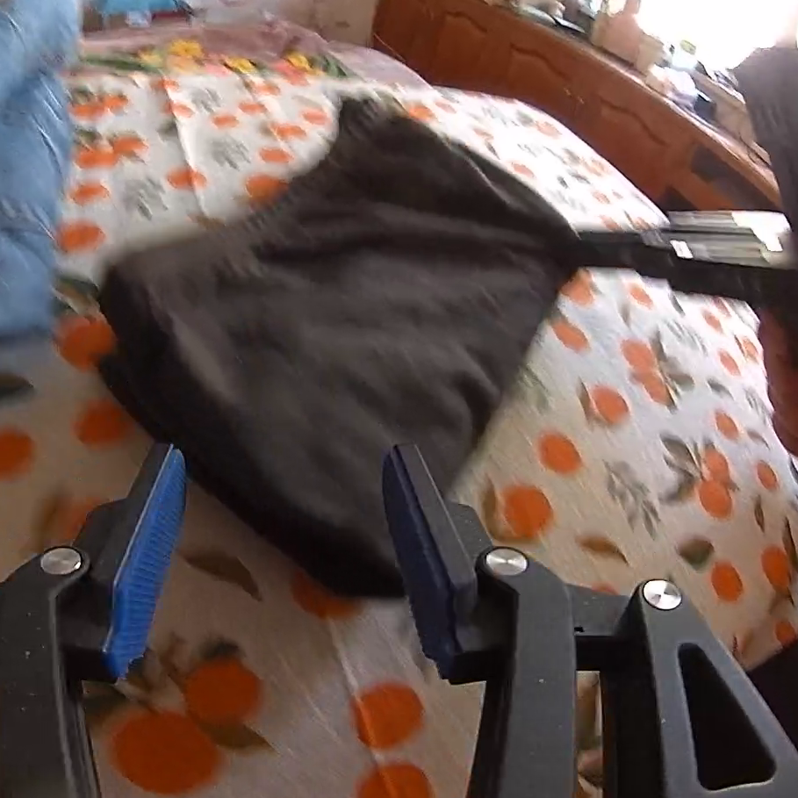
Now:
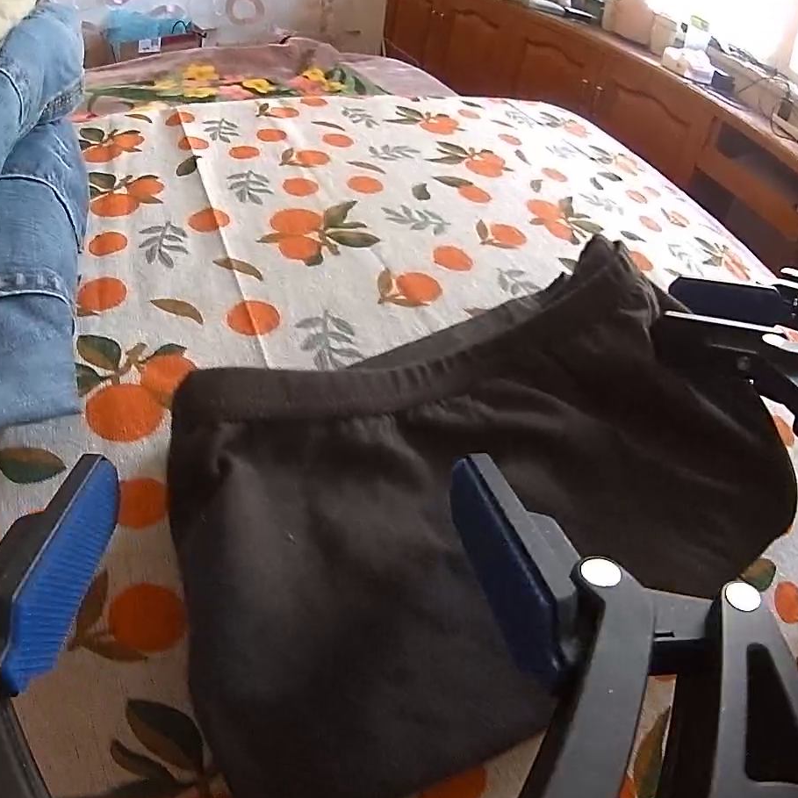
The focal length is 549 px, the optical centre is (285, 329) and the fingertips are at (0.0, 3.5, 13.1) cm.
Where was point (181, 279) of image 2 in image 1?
[156, 229]
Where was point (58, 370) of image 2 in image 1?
[37, 296]
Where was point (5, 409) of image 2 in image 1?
out of view
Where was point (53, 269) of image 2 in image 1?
[40, 207]
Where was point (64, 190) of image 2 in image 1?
[53, 139]
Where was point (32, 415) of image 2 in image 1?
[8, 333]
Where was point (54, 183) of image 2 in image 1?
[46, 130]
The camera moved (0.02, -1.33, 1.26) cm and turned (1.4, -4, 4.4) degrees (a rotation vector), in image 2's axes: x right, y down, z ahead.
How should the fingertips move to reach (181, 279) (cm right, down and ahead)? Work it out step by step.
In image 1: (156, 229)
Lens distortion: too large to triangulate
Depth by eye ~ 22.7 cm
Right of the camera = (x - centre x) * depth / focal length = (181 - 285) * 22.7 / 549 = -4.3 cm
Down from the camera = (y - centre y) * depth / focal length = (279 - 329) * 22.7 / 549 = -2.1 cm
From the fingertips = (right, down, depth) - fingertips = (-4.3, -2.1, 22.7) - (0.0, 3.5, 13.1) = (-4.3, -5.6, 9.6) cm
Between the fingers? no
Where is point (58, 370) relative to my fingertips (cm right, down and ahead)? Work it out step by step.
In image 1: (37, 296)
Lens distortion: too large to triangulate
Depth by eye ~ 14.8 cm
Right of the camera ~ -6.5 cm
Down from the camera ~ 1.2 cm
From the fingertips = (right, down, depth) - fingertips = (-6.5, 1.2, 14.8) - (0.0, 3.5, 13.1) = (-6.5, -2.3, 1.7) cm
Between the fingers? no
